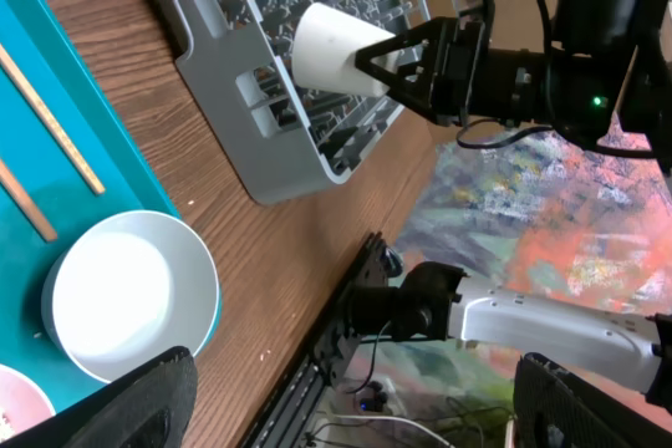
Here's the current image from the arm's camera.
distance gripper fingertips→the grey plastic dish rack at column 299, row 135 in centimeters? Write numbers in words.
thirty-one centimetres
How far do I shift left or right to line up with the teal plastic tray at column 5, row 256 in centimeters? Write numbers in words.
left: twenty-two centimetres
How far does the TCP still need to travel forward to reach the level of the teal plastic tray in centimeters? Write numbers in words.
fifteen centimetres
